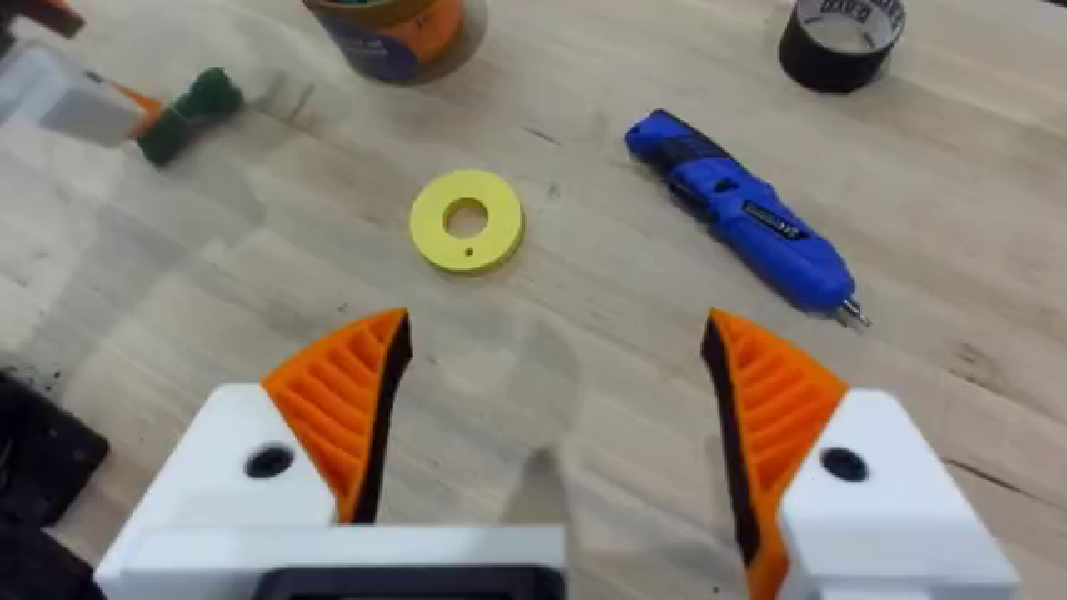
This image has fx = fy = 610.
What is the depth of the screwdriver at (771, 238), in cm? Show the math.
Real size ≈ 22.1 cm
Endpoints: (647, 119), (859, 322)
Size in pixels = √((859 − 647)² + (322 − 119)²) = 294 px
Distance = focal length × real size ÷ size in pixels = 610 × 22.1 ÷ 294 = 45.9 cm
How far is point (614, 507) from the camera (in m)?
0.42
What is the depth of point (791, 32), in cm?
50.3
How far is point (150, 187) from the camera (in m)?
0.53
